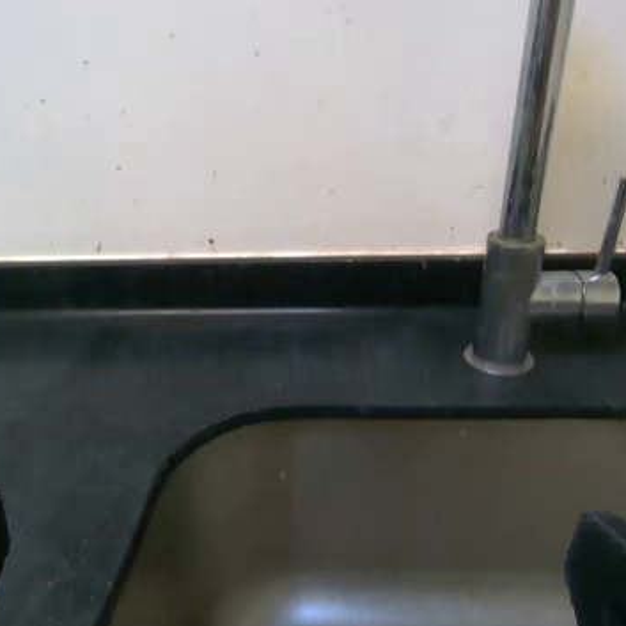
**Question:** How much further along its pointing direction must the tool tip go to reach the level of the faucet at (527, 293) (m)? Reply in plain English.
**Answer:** In the gripper's forward direction, the gap from the tips to the faucet at (527, 293) measures 0.282 m.

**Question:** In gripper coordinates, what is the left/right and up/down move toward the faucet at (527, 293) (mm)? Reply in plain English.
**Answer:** In the gripper's own frame, pointing the fingers straight at the faucet at (527, 293) calls for a shift of 154 mm to the right and 87 mm down.

